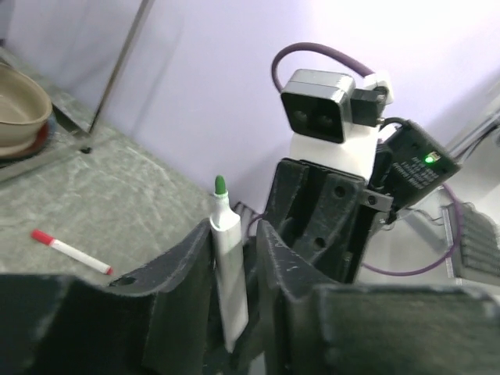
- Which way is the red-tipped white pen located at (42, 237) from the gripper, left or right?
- Left
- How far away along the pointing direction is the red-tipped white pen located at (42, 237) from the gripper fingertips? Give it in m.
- 0.137m
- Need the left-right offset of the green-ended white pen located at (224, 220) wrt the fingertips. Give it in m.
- Left: 0.005m
